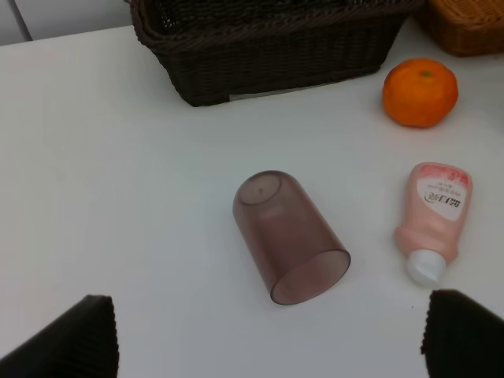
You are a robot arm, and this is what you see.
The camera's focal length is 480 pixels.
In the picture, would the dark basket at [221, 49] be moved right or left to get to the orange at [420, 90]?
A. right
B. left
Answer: A
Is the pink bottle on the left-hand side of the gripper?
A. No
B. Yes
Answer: A
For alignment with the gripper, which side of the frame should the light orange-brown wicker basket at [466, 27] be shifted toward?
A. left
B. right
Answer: A
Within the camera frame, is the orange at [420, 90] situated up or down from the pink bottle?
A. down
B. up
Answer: B
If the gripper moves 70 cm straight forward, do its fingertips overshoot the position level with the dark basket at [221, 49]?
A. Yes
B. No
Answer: A
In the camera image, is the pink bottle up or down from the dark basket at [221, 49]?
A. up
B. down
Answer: B
